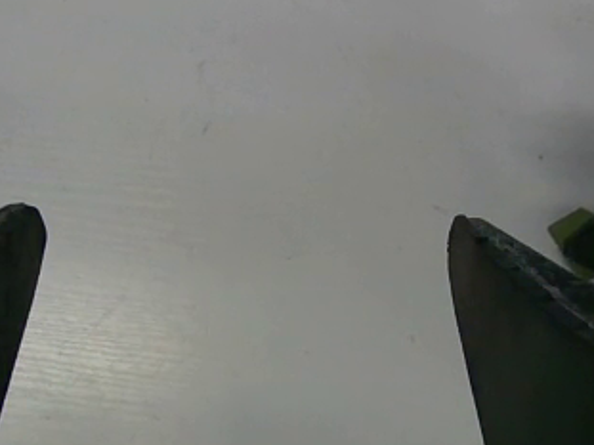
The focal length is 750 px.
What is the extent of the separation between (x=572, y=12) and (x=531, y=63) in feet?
0.179

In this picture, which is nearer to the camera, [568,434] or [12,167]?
[568,434]

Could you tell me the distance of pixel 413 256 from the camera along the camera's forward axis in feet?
1.406

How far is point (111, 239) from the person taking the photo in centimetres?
39.5

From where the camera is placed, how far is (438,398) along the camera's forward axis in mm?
411

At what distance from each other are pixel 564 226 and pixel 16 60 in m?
0.330

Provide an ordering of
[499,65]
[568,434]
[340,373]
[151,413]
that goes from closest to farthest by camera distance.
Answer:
[568,434], [151,413], [340,373], [499,65]

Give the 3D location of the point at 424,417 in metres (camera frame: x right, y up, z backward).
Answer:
(0.067, -0.101, -0.407)

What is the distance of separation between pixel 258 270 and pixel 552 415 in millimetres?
314

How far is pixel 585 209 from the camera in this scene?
0.459m

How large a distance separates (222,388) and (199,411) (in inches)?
0.62

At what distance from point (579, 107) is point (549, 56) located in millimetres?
39

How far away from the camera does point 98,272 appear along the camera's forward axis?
389mm

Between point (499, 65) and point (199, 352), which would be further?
point (499, 65)

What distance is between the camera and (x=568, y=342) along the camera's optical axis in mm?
92

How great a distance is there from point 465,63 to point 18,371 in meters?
0.313

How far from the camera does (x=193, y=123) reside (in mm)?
420

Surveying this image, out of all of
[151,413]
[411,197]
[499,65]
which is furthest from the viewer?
[499,65]

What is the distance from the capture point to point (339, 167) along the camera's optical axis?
432 mm

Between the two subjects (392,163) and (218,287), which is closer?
(218,287)

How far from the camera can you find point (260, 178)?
0.421m

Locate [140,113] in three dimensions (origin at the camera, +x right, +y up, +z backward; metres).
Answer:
(-0.088, 0.061, -0.415)

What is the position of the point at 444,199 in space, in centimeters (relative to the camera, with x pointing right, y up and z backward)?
(8.5, 1.4, -44.2)
